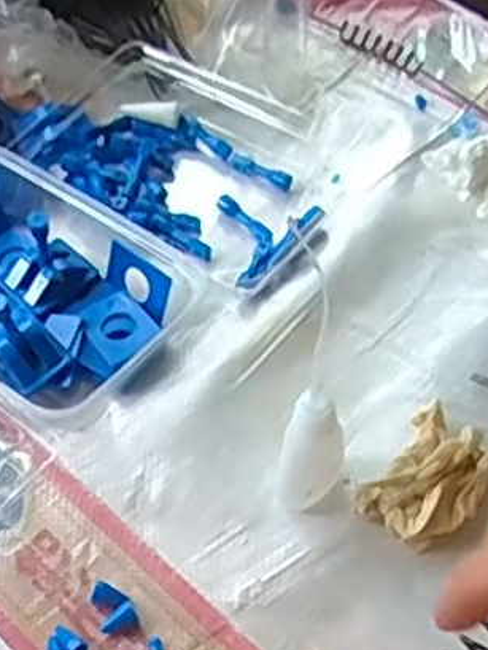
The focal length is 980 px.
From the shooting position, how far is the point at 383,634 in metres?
0.399

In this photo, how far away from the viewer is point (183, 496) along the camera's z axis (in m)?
0.435

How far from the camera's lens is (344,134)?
0.595m

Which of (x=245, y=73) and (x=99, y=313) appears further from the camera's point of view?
(x=245, y=73)

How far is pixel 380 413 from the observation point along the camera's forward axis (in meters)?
0.467

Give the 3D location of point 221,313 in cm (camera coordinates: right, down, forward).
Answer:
(-1.2, -0.5, 50.7)

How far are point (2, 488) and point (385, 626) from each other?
18.2cm

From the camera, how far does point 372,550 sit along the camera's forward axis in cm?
42.1

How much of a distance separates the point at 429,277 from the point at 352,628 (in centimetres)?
20.3

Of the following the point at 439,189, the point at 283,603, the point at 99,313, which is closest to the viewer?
the point at 283,603

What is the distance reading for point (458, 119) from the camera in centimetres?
60.5

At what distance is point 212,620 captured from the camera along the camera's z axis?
396 mm

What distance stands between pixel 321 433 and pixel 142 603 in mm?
104

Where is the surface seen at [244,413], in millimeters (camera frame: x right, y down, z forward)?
(0, 43, 471)

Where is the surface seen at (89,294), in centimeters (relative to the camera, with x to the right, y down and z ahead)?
(-8.0, -1.5, 50.7)

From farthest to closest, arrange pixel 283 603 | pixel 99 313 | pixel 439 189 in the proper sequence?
pixel 439 189 → pixel 99 313 → pixel 283 603

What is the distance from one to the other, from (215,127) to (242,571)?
11.02 inches

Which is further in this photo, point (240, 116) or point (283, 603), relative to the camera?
point (240, 116)

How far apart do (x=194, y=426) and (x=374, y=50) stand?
29.6 centimetres

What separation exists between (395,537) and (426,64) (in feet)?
1.076

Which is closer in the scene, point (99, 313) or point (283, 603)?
point (283, 603)

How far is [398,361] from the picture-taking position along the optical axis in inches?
19.22

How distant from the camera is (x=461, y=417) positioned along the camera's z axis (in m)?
0.471
